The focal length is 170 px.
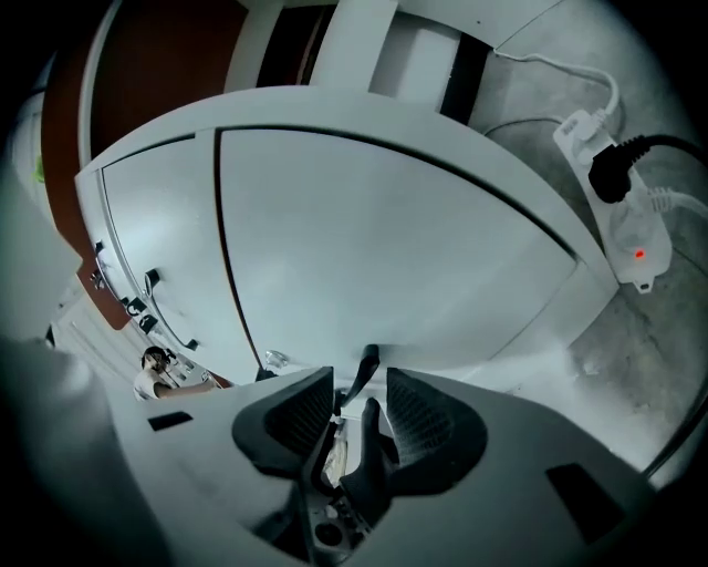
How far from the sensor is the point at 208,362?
0.178m

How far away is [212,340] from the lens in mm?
129

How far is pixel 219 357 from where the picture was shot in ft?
0.498
